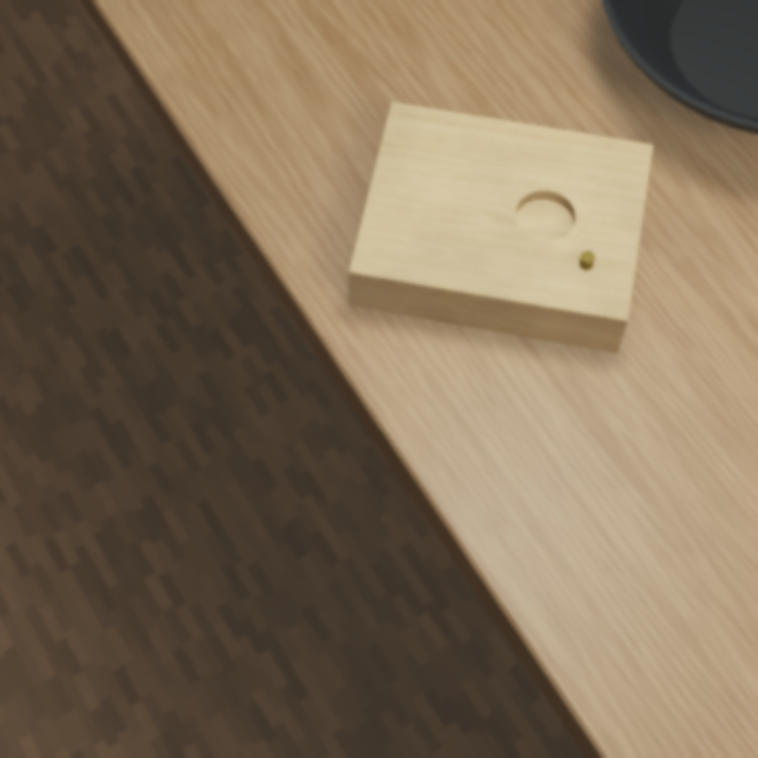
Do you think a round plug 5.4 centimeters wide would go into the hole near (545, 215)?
No.
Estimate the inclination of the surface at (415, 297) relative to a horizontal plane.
90°.
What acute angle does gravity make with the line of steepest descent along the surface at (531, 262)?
90°.
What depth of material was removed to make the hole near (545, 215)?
0.9 centimeters.
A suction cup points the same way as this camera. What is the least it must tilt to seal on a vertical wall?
62°.
